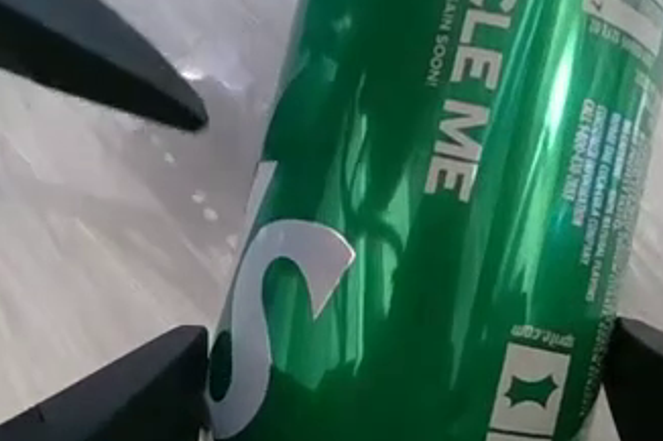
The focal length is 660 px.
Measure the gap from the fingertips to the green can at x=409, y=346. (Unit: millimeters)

28

